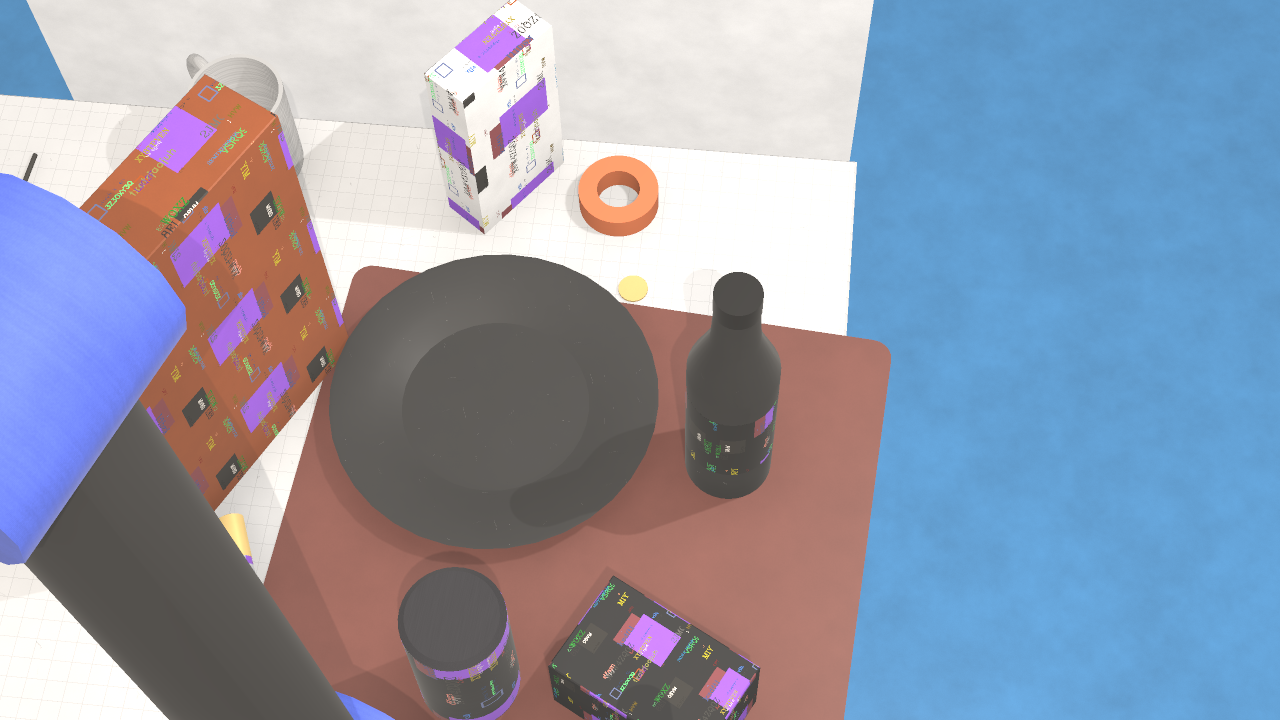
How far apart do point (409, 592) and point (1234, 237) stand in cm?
144.6

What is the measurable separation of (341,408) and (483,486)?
0.377 ft

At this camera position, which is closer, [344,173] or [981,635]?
[344,173]

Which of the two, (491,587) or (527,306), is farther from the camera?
(527,306)

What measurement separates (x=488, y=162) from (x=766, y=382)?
0.292 m

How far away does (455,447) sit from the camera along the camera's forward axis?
4.277ft

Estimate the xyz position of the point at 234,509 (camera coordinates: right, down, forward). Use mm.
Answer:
(-280, 103, 1289)

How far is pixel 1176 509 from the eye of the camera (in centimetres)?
209.1

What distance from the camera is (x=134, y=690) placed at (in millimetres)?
1230

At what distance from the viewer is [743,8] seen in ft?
5.300

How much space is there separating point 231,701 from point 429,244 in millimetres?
602

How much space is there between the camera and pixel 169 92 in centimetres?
182.1

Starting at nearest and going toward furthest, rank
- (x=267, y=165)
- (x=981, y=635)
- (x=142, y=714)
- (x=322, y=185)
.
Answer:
(x=267, y=165) → (x=142, y=714) → (x=322, y=185) → (x=981, y=635)

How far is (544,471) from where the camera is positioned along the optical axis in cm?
129.4

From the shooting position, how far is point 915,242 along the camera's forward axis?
7.415ft

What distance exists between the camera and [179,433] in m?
1.186

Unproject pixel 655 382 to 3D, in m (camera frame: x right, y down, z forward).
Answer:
(0.011, 0.016, 1.309)
